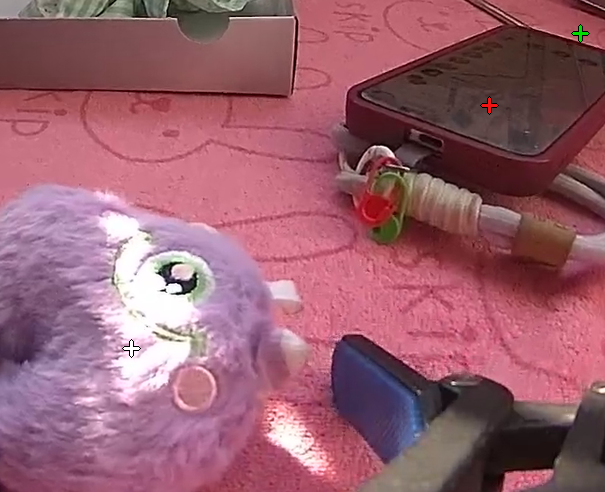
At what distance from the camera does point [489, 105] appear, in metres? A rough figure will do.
Looking through the camera, point [489, 105] is about 0.23 m away.
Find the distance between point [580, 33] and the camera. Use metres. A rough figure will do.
Point [580, 33] is at a depth of 0.37 m.
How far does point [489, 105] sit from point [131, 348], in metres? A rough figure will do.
Going straight from point [131, 348] to point [489, 105] covers 0.17 m.
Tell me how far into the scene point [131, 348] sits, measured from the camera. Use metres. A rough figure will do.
From the viewpoint of this photo, point [131, 348] is 0.12 m away.
